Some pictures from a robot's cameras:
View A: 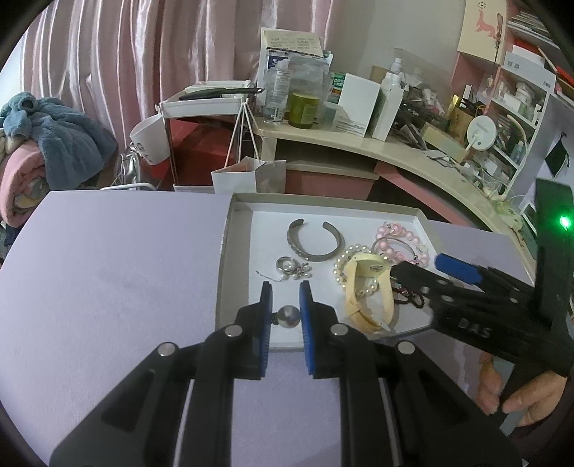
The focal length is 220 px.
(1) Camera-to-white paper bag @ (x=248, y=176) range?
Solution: approximately 50 centimetres
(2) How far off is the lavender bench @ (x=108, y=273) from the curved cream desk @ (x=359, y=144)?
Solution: approximately 64 centimetres
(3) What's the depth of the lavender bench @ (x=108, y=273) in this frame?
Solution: approximately 19 centimetres
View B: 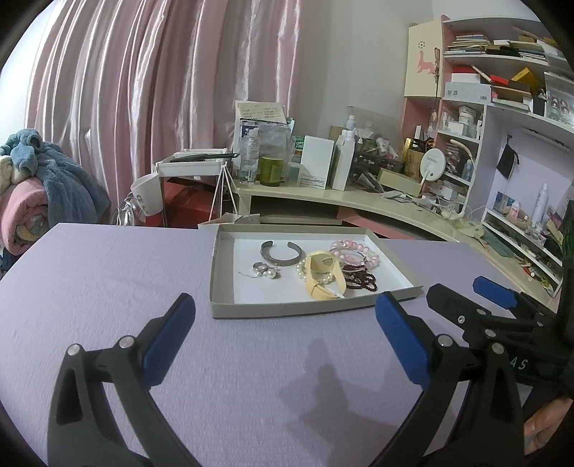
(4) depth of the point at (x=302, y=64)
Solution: approximately 76 centimetres
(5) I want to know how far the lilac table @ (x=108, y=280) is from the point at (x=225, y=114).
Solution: approximately 89 centimetres
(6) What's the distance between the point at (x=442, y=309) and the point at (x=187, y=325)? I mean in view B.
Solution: approximately 15 centimetres
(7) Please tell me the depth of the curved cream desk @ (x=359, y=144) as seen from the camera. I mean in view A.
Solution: approximately 57 centimetres
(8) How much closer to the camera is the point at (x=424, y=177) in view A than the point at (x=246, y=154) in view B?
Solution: 12 centimetres
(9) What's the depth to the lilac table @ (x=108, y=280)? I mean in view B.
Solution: approximately 23 centimetres
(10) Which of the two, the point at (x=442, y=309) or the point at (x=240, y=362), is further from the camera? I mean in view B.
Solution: the point at (x=240, y=362)
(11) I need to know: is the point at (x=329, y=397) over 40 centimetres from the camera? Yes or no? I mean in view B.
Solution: no
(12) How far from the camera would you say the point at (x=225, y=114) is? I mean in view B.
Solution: approximately 87 centimetres
